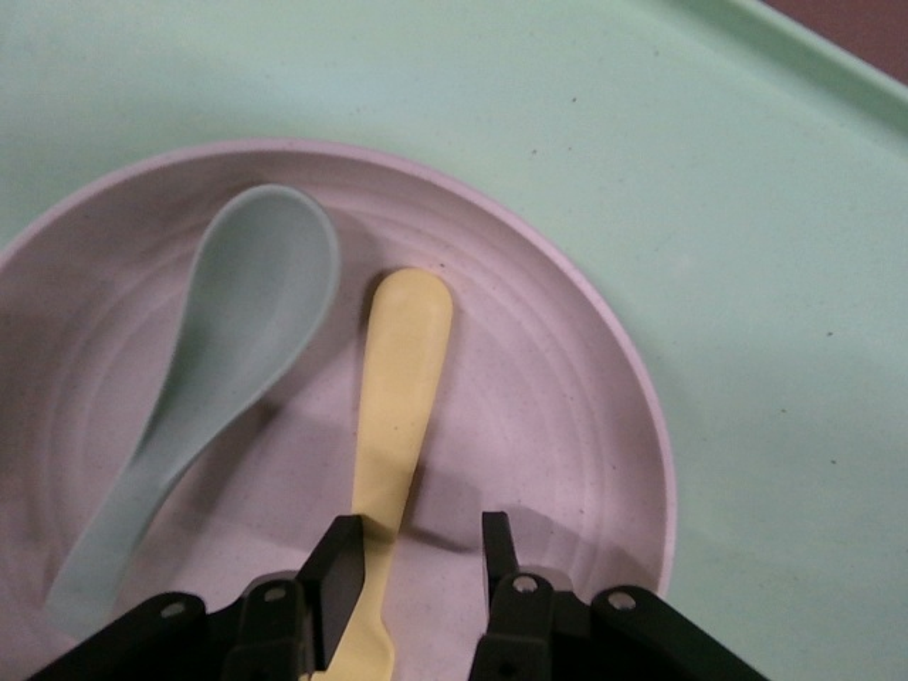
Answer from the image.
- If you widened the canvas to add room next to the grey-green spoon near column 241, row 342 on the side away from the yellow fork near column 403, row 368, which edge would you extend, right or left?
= left
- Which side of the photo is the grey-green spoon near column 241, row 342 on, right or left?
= left
